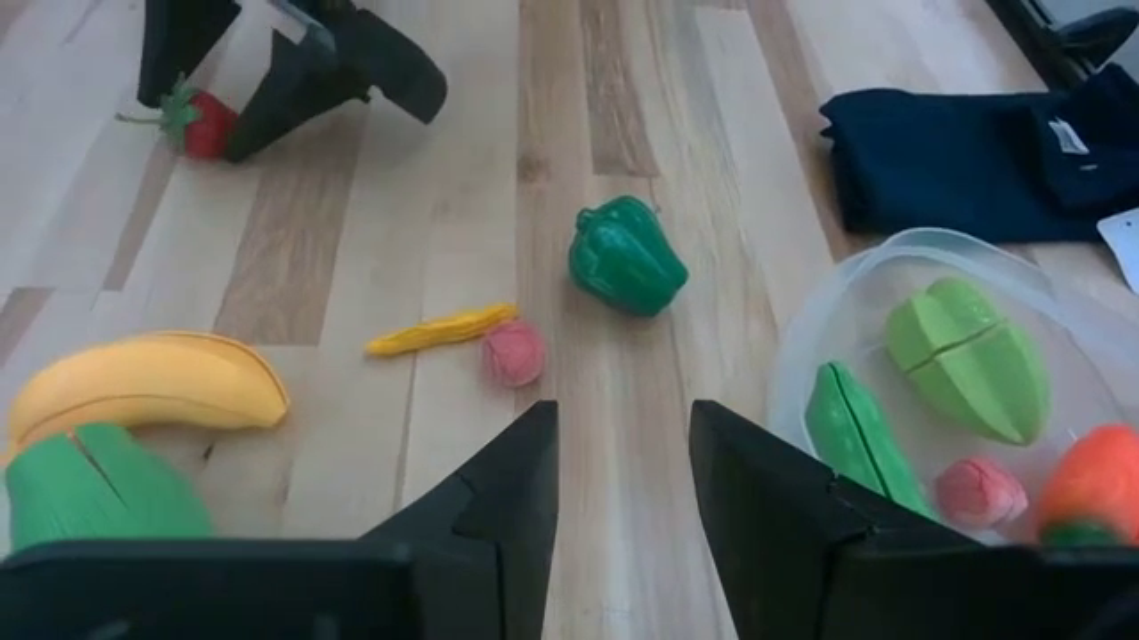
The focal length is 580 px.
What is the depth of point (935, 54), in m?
0.45
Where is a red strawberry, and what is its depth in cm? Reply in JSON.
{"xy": [196, 121], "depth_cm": 28.7}
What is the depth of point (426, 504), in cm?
6.7
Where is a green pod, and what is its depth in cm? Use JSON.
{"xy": [848, 427], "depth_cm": 23.2}
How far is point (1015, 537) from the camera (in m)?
0.25
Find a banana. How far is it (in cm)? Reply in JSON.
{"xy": [171, 376], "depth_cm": 21.1}
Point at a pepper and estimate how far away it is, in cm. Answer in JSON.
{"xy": [627, 267], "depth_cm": 25.7}
